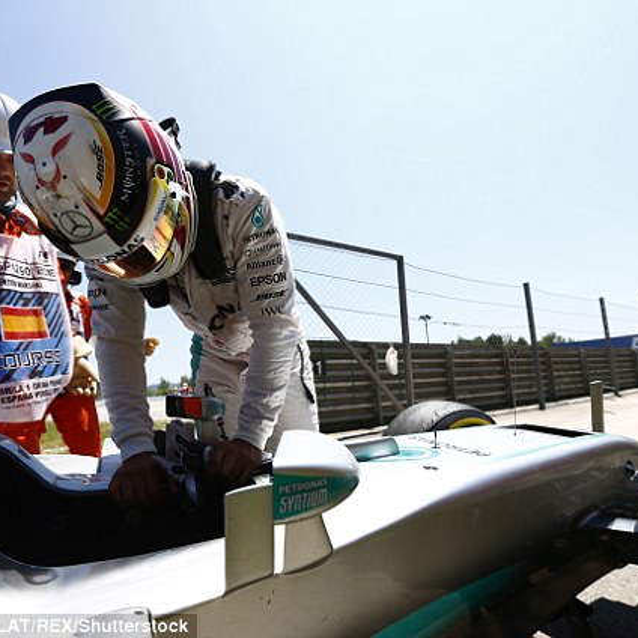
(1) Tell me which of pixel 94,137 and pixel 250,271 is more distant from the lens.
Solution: pixel 250,271
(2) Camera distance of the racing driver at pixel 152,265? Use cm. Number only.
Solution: 107.4
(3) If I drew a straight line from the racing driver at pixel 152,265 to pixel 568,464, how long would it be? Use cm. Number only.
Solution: 80.6
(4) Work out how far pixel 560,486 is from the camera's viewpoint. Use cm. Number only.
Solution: 100.3
